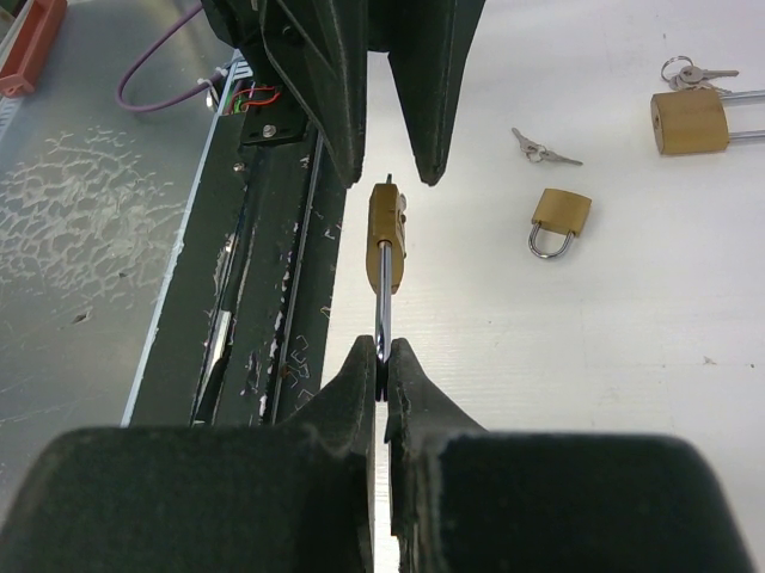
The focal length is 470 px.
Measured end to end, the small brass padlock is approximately 2.2 inches.
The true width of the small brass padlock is 1.4 inches.
